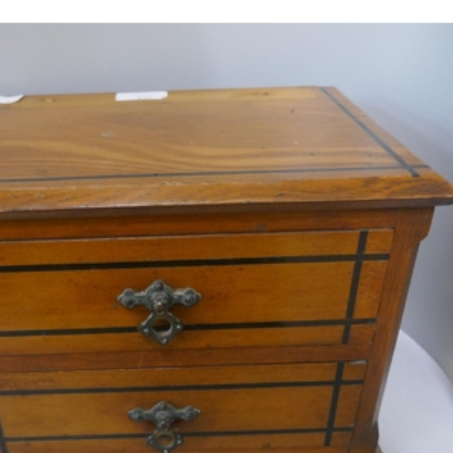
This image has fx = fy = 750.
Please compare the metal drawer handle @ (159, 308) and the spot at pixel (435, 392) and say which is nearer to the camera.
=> metal drawer handle @ (159, 308)
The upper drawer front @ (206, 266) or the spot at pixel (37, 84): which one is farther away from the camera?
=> spot at pixel (37, 84)
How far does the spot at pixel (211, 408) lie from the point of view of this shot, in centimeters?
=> 48.8
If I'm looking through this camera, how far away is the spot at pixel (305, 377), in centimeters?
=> 47.3
